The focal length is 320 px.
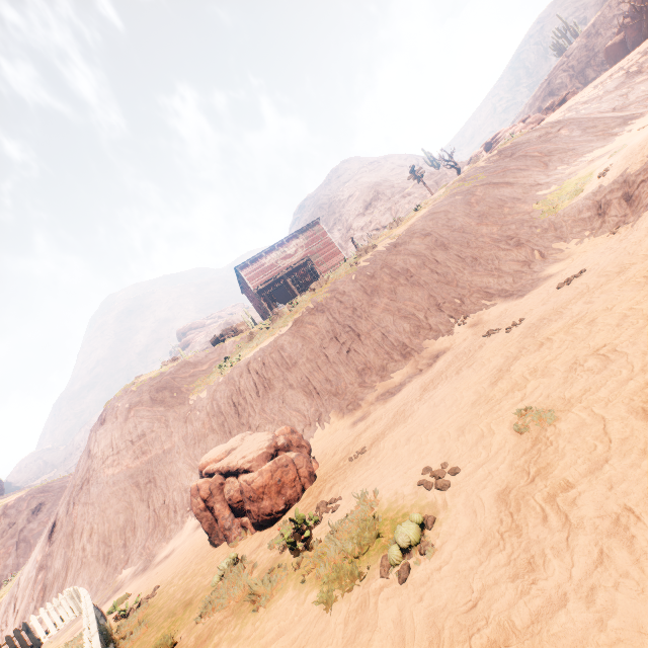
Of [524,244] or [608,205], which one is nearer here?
[608,205]

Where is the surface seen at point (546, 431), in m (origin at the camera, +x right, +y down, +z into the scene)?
(2.68, 1.30, 3.91)

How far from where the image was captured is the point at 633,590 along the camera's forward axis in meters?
2.04

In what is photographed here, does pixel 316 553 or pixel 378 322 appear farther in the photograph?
pixel 378 322

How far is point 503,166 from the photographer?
60.9ft

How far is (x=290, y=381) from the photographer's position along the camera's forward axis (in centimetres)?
1399

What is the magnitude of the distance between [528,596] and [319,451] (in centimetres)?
830

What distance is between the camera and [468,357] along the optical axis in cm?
891

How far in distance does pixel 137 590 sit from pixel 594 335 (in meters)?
13.3

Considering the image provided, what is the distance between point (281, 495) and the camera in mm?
7352

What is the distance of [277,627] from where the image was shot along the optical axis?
3936 mm

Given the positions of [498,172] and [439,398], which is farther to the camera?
[498,172]

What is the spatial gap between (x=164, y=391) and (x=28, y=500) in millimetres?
32342

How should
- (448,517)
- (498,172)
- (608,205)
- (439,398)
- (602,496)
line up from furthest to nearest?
(498,172) > (608,205) > (439,398) > (448,517) > (602,496)

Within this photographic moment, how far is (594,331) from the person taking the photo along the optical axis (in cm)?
541

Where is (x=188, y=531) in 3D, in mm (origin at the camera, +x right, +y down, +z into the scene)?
(-4951, 7584, 11867)

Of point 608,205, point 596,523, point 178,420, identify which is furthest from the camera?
point 178,420

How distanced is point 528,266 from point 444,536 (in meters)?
12.3

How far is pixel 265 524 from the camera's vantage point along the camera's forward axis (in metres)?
7.25

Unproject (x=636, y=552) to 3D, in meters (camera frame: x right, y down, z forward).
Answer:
(2.14, 1.56, 2.22)

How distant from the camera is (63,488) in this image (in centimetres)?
3747

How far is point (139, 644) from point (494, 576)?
7.08 metres

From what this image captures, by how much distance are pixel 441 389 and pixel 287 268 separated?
24631 millimetres
